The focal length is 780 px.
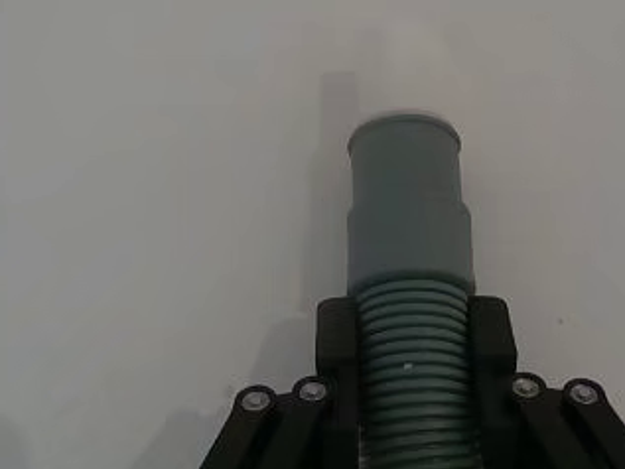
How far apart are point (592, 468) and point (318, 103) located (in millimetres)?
95

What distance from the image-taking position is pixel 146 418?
0.148m

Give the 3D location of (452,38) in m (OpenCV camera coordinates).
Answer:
(0.032, -0.045, 0.176)

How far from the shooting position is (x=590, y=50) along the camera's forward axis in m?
0.172

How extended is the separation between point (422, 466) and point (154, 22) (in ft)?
0.380

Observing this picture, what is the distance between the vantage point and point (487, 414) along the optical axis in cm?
13.9

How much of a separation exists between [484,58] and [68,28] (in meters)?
0.096

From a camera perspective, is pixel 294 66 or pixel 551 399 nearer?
pixel 551 399

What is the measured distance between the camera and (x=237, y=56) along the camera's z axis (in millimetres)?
179

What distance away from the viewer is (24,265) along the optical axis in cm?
16.1

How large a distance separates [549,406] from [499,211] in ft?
0.135

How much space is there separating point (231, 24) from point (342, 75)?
0.029 metres

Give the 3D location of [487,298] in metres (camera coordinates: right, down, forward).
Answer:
(0.035, 0.013, 0.151)

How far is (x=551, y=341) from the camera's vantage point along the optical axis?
0.144 m

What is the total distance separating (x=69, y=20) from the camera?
0.185 metres

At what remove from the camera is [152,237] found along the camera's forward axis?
0.160m

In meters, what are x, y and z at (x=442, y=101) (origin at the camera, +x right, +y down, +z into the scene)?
(0.029, -0.029, 0.169)

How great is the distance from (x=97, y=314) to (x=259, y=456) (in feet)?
0.144

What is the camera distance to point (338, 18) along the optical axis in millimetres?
183
